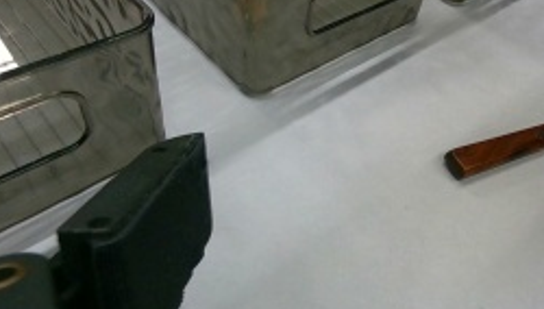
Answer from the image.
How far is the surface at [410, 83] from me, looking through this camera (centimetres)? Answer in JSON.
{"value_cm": 28.4}
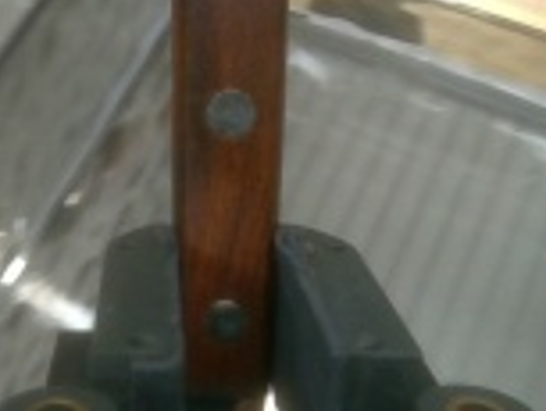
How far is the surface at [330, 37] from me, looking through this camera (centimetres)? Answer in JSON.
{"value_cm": 30.4}
